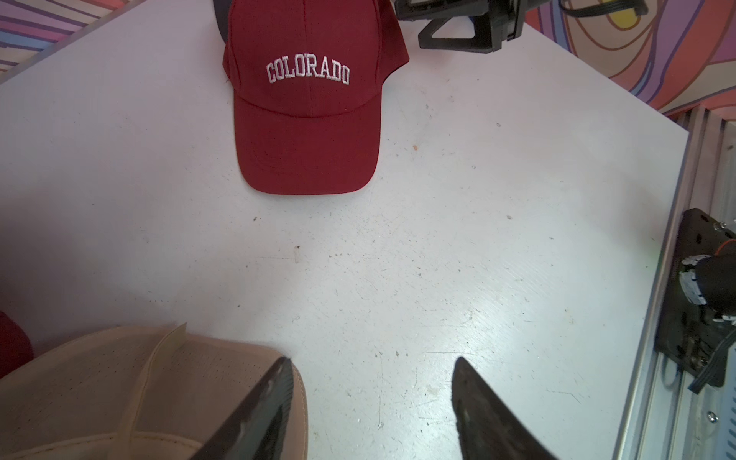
If you pan a magnifier upward starting at the photo's bottom edge, which of the cap at (312, 55) or the strap at (149, 368) does it pass over first? Format: JSON
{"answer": "the strap"}
Turn the photo upside down with a half-turn. Is the strap at (149, 368) then to the left or right of the cap at (312, 55)? Format: JSON
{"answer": "right"}
To line the strap at (149, 368) up vertically with the cap at (312, 55) in the picture, must the strap at (149, 368) slide to the left? Format: JSON
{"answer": "no"}
